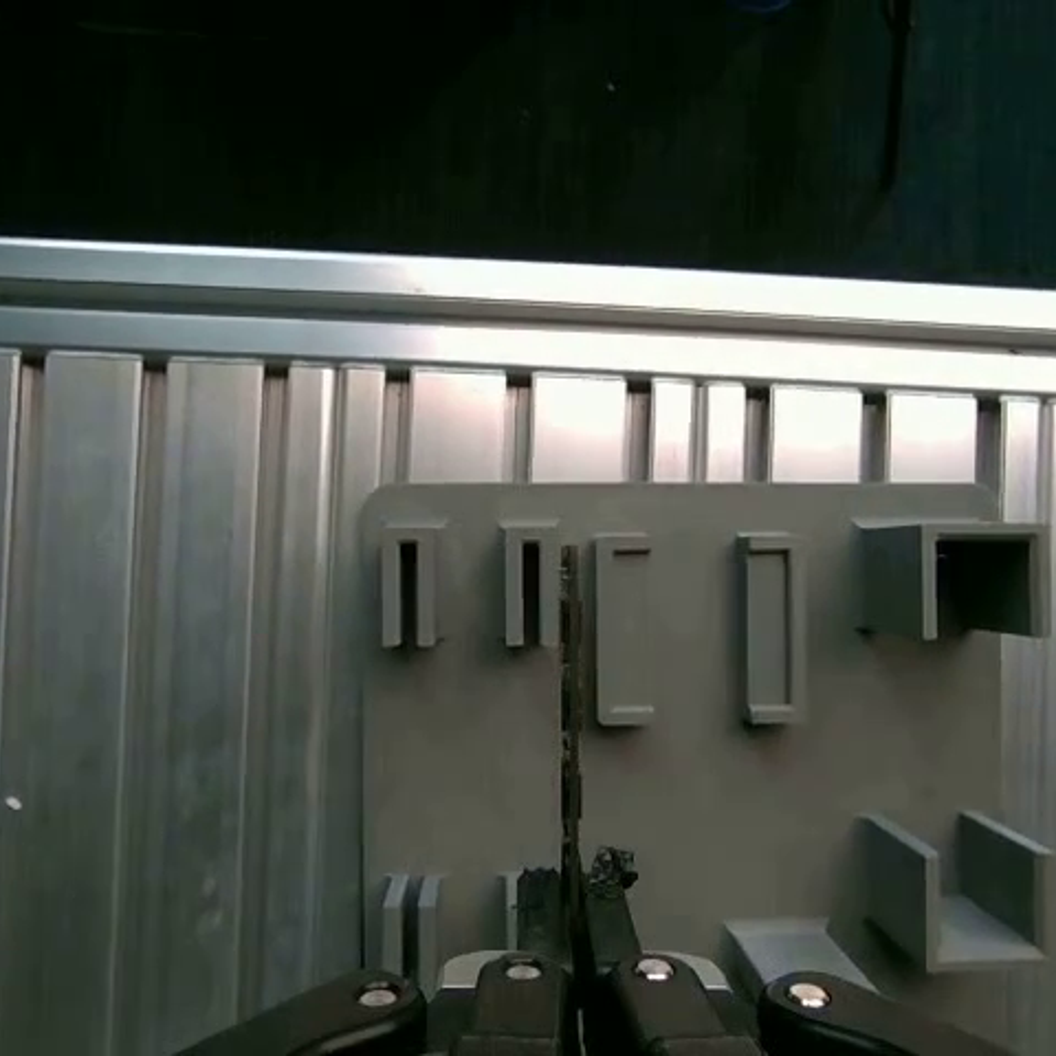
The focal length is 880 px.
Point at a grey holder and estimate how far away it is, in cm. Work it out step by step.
Location: (986, 925)
Opposite edges: (868, 895), (1044, 891)
Size in the image = √((1044 - 868)² + (895 - 891)²) = 176 px
Actual size ≈ 4.9 cm
Depth = focal length × actual size / size in the image = 880 × 4.9 / 176 = 24.5 cm
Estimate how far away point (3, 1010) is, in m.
0.277
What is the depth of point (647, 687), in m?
0.270
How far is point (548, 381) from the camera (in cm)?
28.6
